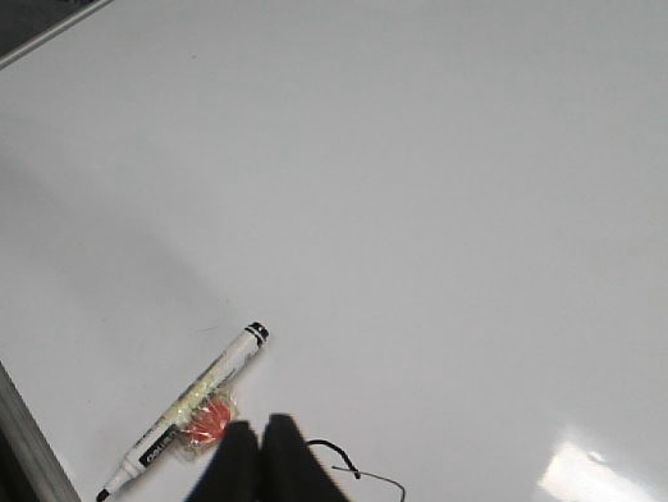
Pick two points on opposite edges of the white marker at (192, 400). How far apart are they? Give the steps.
Actual size ≈ 14.1 cm
Endpoints: (97, 501), (263, 326)
Apparent size = √((263 − 97)² + (501 − 326)²) = 241 px
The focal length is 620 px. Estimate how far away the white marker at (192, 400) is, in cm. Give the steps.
Depth = focal length × actual size ÷ apparent size = 620 × 14.1 ÷ 241 = 36.3 cm
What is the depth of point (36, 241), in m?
0.51
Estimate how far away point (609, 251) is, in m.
0.39
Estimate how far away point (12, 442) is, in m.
0.41
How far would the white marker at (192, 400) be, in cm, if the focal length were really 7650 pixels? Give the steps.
Depth = focal length × actual size ÷ apparent size = 7650 × 14.1 ÷ 241 = 447.6 cm
